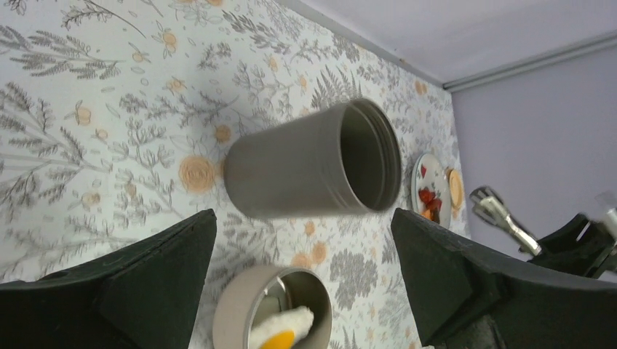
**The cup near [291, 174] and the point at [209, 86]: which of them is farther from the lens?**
The point at [209, 86]

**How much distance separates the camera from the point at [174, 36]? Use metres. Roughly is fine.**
0.32 m

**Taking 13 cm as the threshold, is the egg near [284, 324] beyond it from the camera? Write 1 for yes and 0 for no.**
1

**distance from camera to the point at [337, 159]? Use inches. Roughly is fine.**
9 in

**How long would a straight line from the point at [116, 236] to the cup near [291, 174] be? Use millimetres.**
154 mm

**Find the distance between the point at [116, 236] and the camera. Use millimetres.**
257 mm

